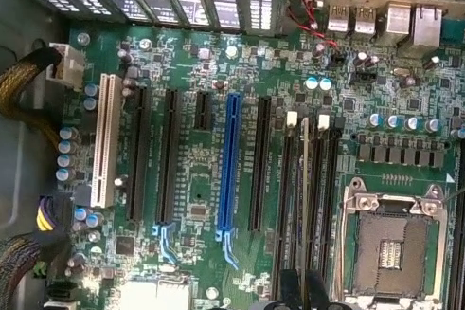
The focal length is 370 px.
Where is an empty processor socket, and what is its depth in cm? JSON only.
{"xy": [393, 245], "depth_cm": 25.8}
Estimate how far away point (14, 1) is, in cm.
20.6
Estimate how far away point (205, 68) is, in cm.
25.4
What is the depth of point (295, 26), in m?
0.256
